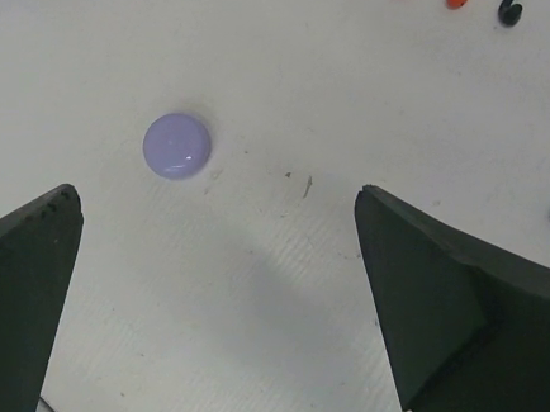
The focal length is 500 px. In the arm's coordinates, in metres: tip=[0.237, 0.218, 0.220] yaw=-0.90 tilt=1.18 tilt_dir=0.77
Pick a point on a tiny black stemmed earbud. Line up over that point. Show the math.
Tiny black stemmed earbud: at (510, 12)
Spot straight below the gripper: (290, 244)
Error right in the picture ≈ 0.158 m
Error up in the picture ≈ 0.154 m
Picture right, in the arm's axes = (cos(yaw), sin(yaw)) = (cos(-0.90), sin(-0.90)) = (0.622, -0.783)
Picture up, in the arm's axes = (-sin(yaw), cos(yaw)) = (0.783, 0.622)
Move = error right * picture right + error up * picture up = 0.158 * (0.622, -0.783) + 0.154 * (0.783, 0.622) = (0.219, -0.028) m
Target = tip + move = (0.237, 0.218) + (0.219, -0.028) = (0.456, 0.190) m
Distance to move = sqrt(0.219^2 + (-0.028)^2) = 0.221 m
Already lined up (within 0.02 m)? 0.221 >= 0.02, so no
